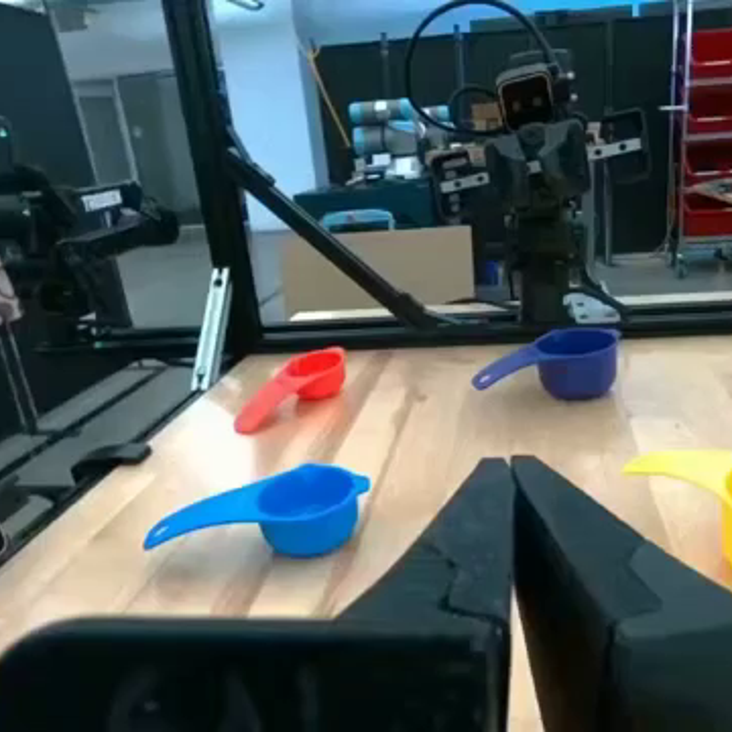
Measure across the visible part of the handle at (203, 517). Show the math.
Real span ≈ 6.7 cm
Opposite edges: (149, 534), (254, 502)
Span in the image = √((254 − 149)² + (534 − 502)²) = 110 px
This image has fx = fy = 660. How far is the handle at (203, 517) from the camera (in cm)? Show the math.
Distance from the camera = focal length × real span ÷ span in the image = 660 × 6.7 ÷ 110 = 40.2 cm
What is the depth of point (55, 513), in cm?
47.8
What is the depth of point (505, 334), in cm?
74.9
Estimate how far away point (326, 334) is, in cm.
78.7
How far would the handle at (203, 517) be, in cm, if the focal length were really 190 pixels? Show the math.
Distance from the camera = focal length × real span ÷ span in the image = 190 × 6.7 ÷ 110 = 11.6 cm
